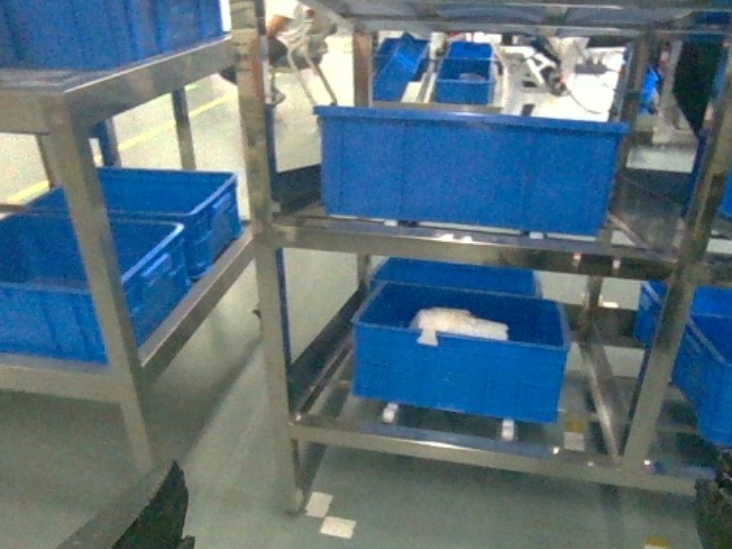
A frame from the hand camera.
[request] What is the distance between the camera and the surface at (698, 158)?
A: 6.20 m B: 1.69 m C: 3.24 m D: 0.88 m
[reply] D
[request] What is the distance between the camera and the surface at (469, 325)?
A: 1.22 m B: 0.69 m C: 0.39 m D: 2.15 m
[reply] A
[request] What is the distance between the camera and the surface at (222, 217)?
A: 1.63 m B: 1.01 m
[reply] A
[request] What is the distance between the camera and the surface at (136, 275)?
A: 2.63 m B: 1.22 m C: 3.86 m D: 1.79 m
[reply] B
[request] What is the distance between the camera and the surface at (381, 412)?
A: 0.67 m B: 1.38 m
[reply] B
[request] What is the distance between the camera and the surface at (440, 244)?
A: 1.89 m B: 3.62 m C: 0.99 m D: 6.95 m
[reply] C
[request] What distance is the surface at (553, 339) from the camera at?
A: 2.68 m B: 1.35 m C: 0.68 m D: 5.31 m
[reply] B
